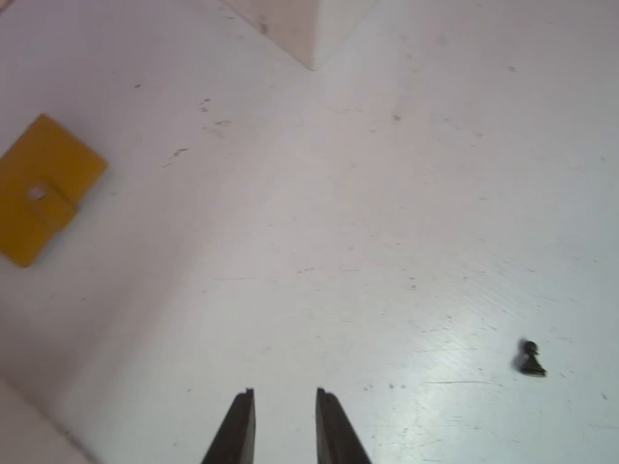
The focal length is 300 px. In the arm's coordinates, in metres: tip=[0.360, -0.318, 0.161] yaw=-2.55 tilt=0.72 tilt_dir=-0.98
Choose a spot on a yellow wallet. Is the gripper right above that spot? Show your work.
Yellow wallet: at (16, 207)
Going straight down, the gripper lands at: (281, 356)
Error right in the image ≈ -0.212 m
Error up in the image ≈ 0.108 m
Image right, in the arm's axes = (cos(yaw), sin(yaw)) = (cos(-2.55), sin(-2.55)) = (-0.830, -0.558)
Image up, in the arm's axes = (-sin(yaw), cos(yaw)) = (0.558, -0.830)
Move = error right × image right + error up × image up = -0.212 × (-0.830, -0.558) + 0.108 × (0.558, -0.830) = (0.236, 0.029) m
Goal = tip + move = (0.360, -0.318) + (0.236, 0.029) = (0.596, -0.289) m
Length of the move = √(0.236² + 0.029²) = 0.238 m
Lined up (within 0.02 m)? 0.238 ≥ 0.02, so no
